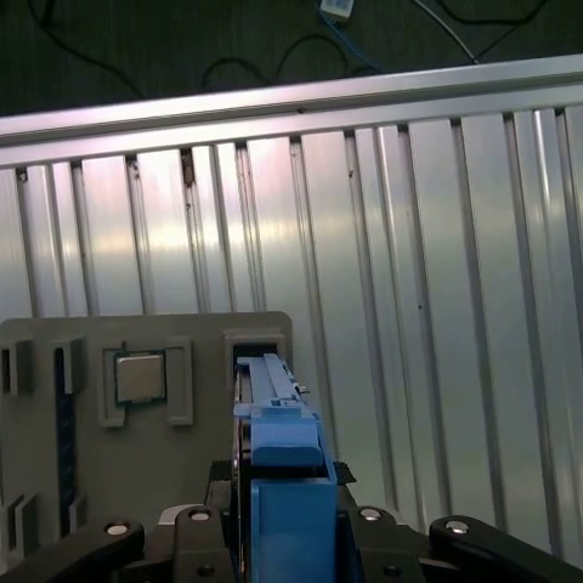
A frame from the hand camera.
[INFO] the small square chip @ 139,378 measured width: 3.3 cm.
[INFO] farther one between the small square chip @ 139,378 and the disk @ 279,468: The small square chip.
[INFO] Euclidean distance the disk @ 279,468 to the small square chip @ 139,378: 22.2 cm.
